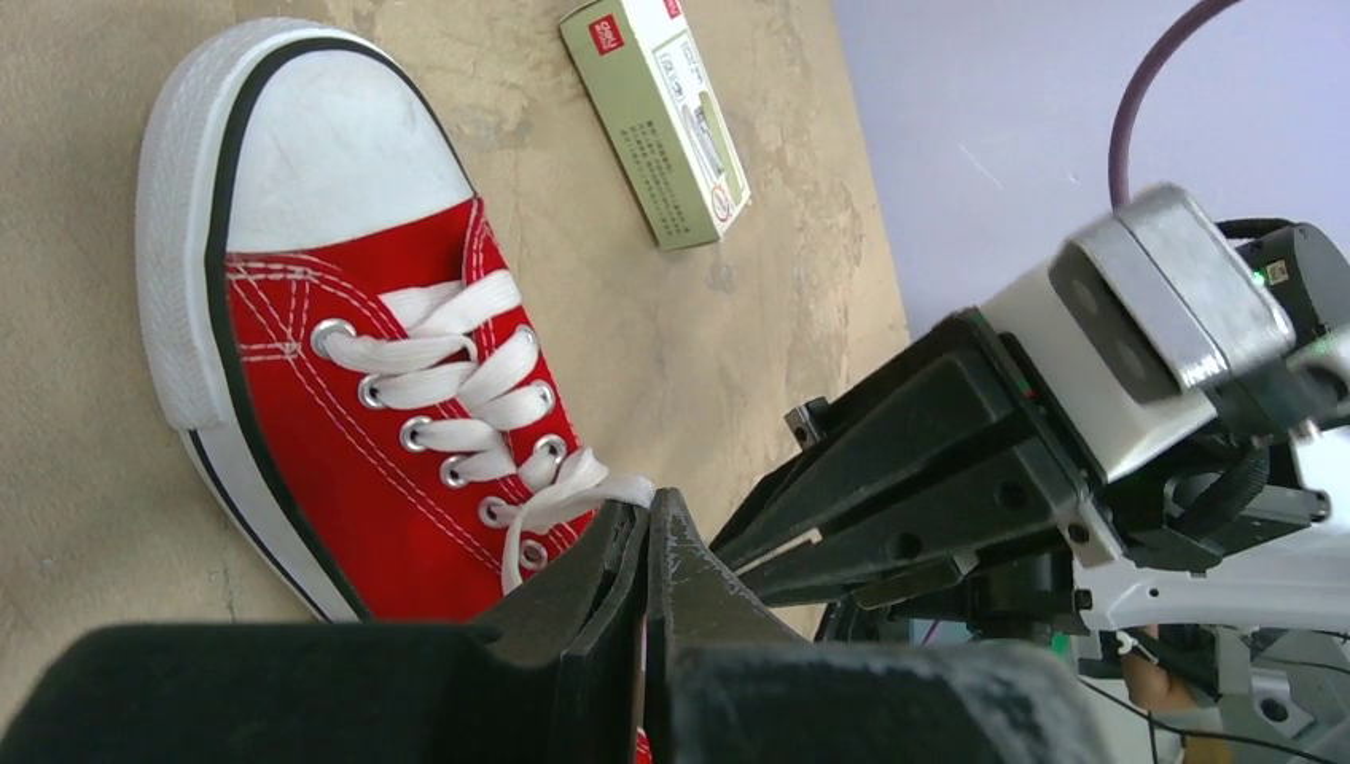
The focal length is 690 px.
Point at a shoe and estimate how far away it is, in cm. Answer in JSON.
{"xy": [354, 381], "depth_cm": 16.1}
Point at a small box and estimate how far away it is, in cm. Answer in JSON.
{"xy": [626, 35], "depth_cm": 27.4}
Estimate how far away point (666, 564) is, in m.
0.097
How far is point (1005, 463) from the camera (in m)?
0.177
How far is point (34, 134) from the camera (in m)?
0.142
